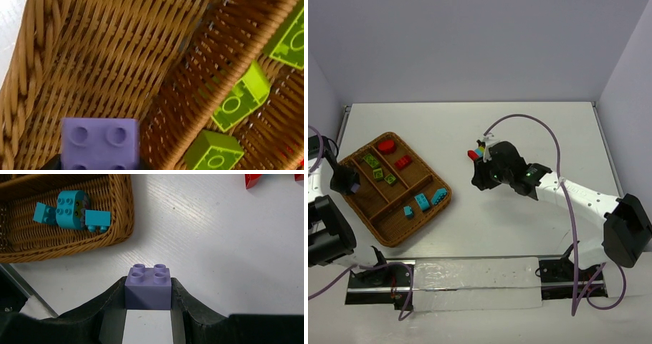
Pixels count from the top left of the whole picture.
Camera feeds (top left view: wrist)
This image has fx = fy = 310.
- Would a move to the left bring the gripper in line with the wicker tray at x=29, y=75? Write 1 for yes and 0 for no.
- 1
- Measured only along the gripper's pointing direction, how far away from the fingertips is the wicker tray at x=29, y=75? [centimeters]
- 2.6 centimeters
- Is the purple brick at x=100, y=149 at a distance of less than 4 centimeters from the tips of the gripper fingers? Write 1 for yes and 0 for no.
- 1
